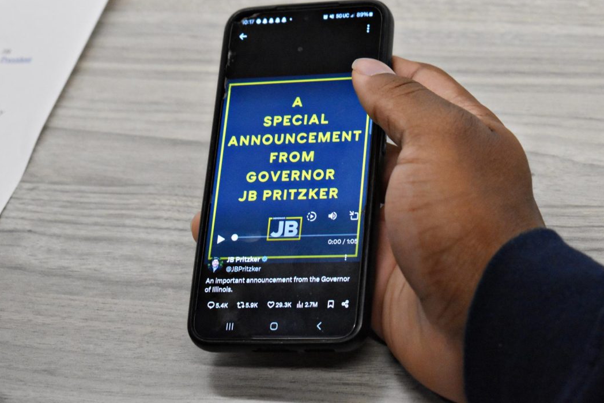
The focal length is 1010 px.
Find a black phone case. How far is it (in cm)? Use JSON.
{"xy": [370, 204], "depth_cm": 43.3}
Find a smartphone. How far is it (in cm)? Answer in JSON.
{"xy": [290, 183], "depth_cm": 44.4}
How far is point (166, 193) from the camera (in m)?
0.48
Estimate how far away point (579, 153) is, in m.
0.46
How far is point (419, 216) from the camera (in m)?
0.39
